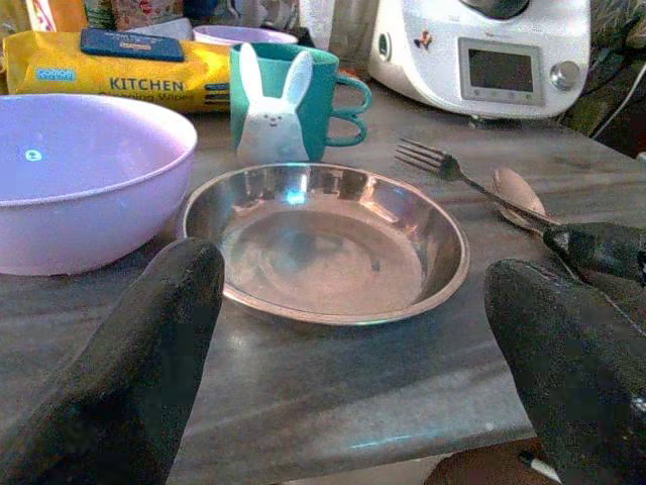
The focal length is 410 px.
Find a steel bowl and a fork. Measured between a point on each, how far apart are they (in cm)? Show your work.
Steel bowl: at (333, 245), depth ~ 25.6 cm
Fork: at (436, 162), depth ~ 40.8 cm
Offset in the image plane ~ 13.3 cm
Depth offset = 40.8 - 25.6 = 15.2 cm
Straight-line distance = sqrt(offset in the image plane**2 + depth offset**2) = sqrt(13.3**2 + 15.2**2) = 20.2 cm
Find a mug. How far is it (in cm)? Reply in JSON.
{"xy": [284, 83], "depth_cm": 27.5}
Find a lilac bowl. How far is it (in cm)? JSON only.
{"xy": [95, 167], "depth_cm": 24.6}
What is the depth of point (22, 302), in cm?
18.8
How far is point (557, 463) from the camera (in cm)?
7.2
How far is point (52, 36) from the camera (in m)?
0.367
